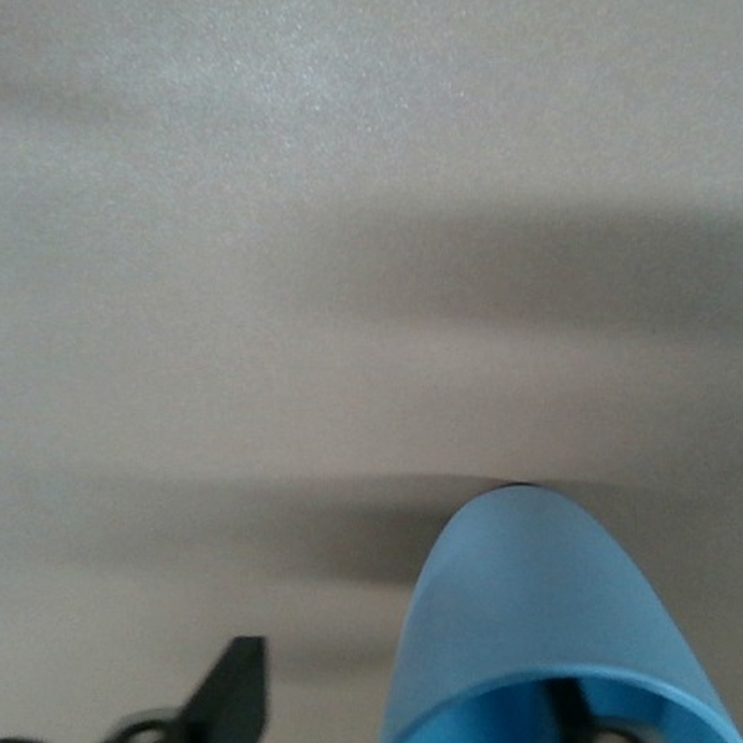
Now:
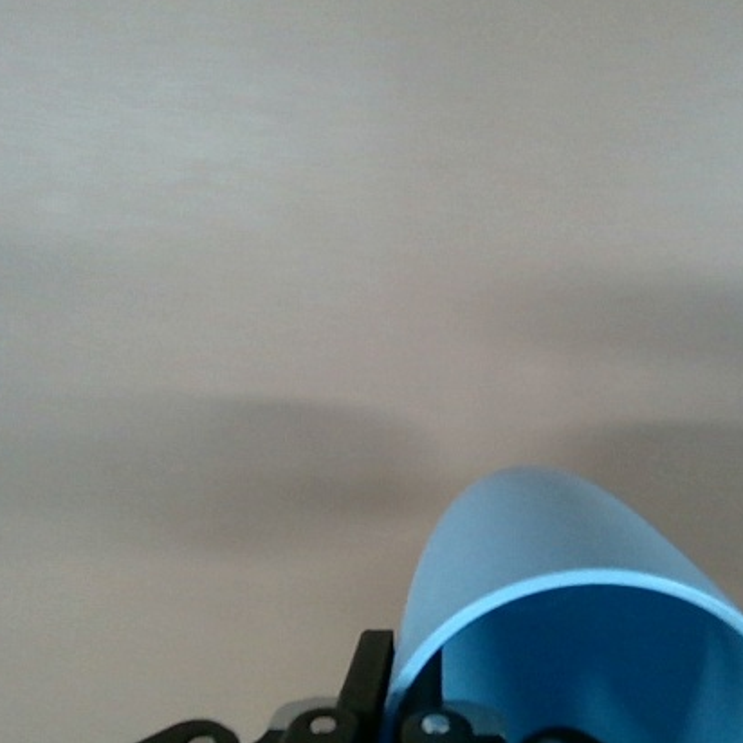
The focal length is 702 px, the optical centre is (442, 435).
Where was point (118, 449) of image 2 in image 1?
[584, 463]
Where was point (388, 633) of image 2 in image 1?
on the gripper
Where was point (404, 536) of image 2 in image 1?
out of view
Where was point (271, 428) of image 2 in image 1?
out of view
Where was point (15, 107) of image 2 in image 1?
out of view
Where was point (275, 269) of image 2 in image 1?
out of view
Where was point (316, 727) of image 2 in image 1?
on the gripper
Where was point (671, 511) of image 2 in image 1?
out of view
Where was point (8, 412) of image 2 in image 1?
[431, 408]
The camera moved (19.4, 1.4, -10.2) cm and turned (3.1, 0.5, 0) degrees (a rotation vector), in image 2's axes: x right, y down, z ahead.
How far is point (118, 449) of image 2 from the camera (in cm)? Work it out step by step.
In image 1: (584, 463)
Lens distortion: small
With the camera's turn undone = (584, 463) rotated by (-3.1, -0.5, 0) degrees = (578, 501)
Disparity in x = 578 − 118 = 460 px
Pixels from centre = 578 − 442 = 136 px
Depth = (focal length × move right − pixels from centre × move ahead) ÷ disparity = (702 × 19.4 − 136 × (-10.2)) ÷ 460 = (13618.8 − (-1387.2)) ÷ 460 = 15006 ÷ 460 = 32.6 cm
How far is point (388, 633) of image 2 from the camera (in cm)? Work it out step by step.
In image 1: it moves with the camera, so can't triangulate
Depth ≈ 16.0 cm
